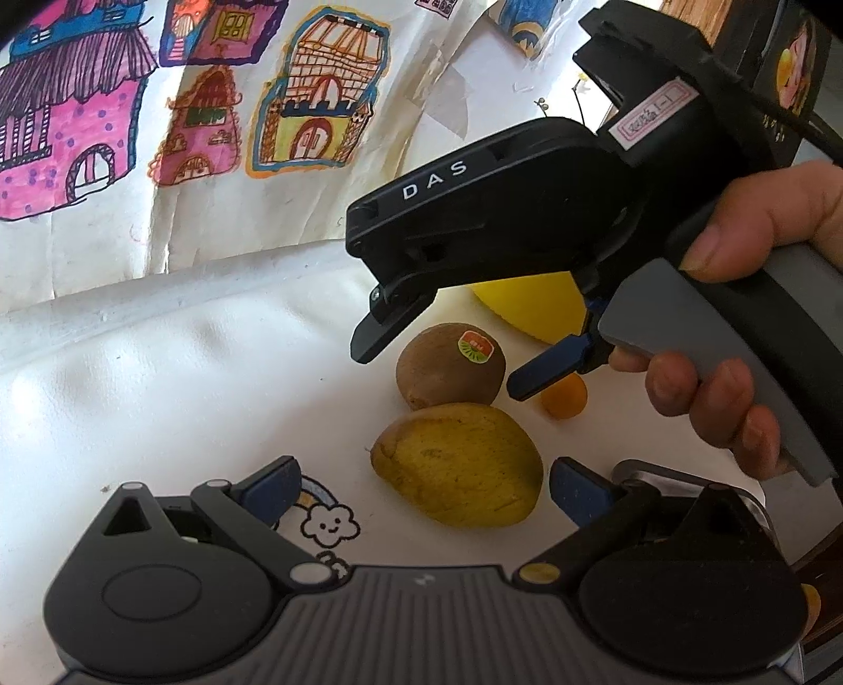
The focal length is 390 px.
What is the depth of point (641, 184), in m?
0.093
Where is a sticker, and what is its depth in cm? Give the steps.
Pixel: (475, 348)
Opposite edges: (460, 337), (490, 357)
Apparent size = √((490 − 460)² + (357 − 337)²) = 36 px
Actual size ≈ 1.8 cm
Distance from the camera = focal length × actual size ÷ apparent size = 390 × 1.8 ÷ 36 = 19.5 cm
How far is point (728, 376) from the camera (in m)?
0.077
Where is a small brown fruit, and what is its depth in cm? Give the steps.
Pixel: (452, 362)
Opposite edges: (396, 369), (505, 360)
Apparent size = √((505 − 396)² + (369 − 360)²) = 109 px
Actual size ≈ 5.7 cm
Distance from the camera = focal length × actual size ÷ apparent size = 390 × 5.7 ÷ 109 = 20.4 cm
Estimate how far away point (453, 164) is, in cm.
9.9
